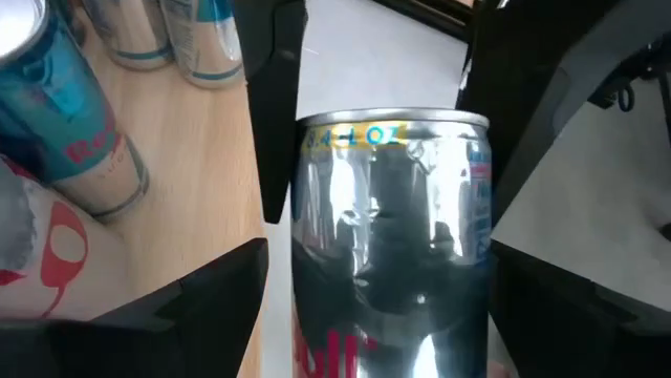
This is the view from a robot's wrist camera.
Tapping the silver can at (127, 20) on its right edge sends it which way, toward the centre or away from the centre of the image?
away from the centre

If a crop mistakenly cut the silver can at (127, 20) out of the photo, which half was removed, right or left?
left

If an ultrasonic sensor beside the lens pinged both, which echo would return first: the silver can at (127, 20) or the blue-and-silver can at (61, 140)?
the blue-and-silver can

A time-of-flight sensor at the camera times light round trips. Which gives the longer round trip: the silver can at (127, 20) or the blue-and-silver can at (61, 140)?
the silver can

